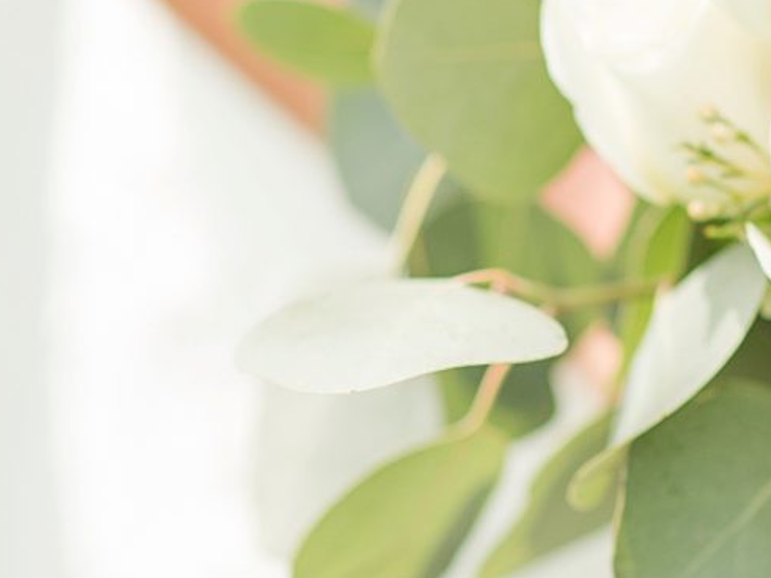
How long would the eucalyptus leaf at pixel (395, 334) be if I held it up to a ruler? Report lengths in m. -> 0.060 metres
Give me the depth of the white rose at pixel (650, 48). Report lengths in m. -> 0.787 metres
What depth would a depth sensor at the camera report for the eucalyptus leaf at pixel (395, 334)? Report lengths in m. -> 0.790 metres
